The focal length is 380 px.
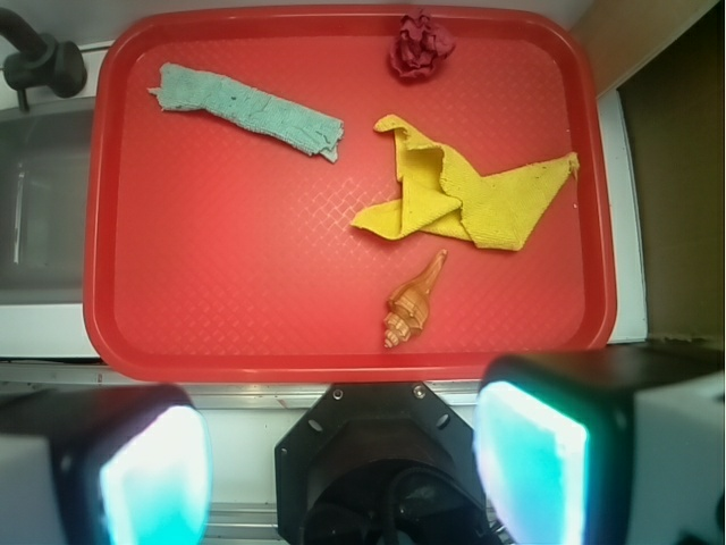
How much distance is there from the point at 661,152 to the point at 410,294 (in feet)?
0.823

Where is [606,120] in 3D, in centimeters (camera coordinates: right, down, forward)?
(24.0, -14.4, 32.5)

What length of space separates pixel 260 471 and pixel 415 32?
369 millimetres

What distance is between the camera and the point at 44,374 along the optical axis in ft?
0.949

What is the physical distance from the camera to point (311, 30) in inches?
12.07

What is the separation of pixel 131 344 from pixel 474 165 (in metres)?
0.311

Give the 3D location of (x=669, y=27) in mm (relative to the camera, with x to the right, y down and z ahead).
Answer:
(225, -173, 222)

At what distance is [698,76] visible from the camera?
0.244 m

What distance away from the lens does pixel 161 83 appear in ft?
0.984

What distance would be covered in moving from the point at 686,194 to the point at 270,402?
36.6cm

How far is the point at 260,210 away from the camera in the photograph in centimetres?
29.7

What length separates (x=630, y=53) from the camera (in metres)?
0.265

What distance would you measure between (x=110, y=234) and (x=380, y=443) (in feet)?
0.841

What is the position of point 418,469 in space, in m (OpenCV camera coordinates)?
(0.040, 0.103, 0.199)

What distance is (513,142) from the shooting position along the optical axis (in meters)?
0.306

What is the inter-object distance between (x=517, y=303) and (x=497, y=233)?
0.060 m

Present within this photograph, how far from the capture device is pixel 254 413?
287 millimetres

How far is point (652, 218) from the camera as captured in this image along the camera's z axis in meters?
0.305
